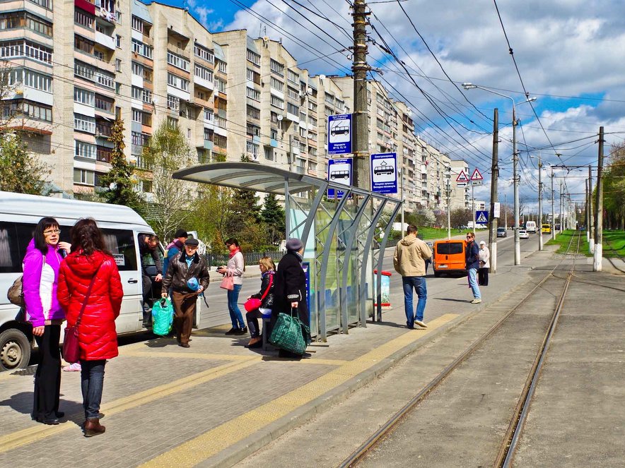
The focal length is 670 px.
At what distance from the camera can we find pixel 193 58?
60774 millimetres

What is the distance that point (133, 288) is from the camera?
1096 cm

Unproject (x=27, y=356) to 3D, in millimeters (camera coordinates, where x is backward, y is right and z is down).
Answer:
(-8758, -3746, 1610)

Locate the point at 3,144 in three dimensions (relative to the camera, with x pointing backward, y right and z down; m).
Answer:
(-28.29, -13.13, -3.82)

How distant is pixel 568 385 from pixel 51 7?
1828 inches

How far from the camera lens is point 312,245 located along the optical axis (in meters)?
10.3

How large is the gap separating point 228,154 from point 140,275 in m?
59.1

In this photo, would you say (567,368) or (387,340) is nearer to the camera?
(567,368)

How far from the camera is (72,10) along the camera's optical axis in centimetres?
4641

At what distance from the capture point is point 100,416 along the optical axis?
5612 millimetres

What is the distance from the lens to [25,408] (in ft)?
20.6

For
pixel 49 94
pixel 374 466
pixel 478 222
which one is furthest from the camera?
pixel 49 94

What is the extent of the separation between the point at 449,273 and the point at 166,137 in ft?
66.7

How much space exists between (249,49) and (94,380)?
66.9 m

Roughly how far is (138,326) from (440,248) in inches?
958

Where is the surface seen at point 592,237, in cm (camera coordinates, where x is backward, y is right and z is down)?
(-6685, 2764, 35)

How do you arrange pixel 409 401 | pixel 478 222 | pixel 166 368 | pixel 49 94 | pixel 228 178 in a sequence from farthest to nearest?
pixel 49 94
pixel 478 222
pixel 228 178
pixel 166 368
pixel 409 401

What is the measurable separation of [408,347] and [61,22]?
44.1 metres

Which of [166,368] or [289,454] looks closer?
[289,454]

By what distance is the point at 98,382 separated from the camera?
5.41 meters

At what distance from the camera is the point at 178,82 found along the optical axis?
58631 mm

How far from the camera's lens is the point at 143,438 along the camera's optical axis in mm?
5307

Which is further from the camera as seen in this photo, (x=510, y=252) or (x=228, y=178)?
(x=510, y=252)
